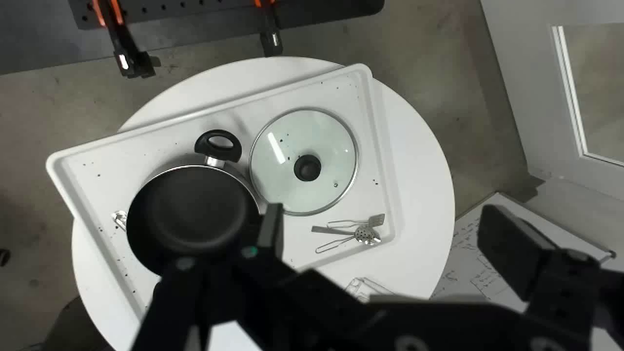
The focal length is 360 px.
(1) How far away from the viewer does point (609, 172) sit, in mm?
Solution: 1343 mm from the camera.
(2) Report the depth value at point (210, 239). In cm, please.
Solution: Approximately 80.0 cm.
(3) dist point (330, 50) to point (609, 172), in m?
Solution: Estimated: 1.145 m.
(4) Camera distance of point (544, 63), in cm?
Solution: Around 133.2 cm.
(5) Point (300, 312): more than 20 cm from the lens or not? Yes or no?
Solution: No
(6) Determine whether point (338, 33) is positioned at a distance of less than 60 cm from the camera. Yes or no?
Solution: No
